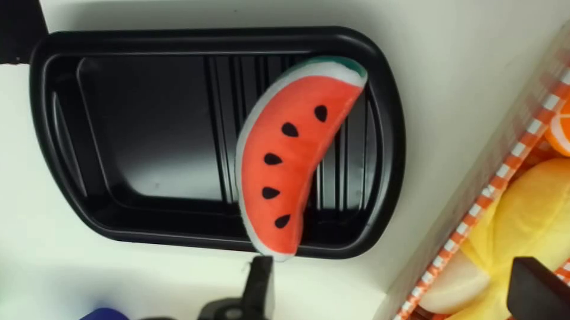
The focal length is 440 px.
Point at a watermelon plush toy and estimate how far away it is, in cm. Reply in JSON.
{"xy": [299, 113], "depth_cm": 24.0}
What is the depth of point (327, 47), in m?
0.243
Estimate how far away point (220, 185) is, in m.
0.332
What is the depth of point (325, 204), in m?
0.322
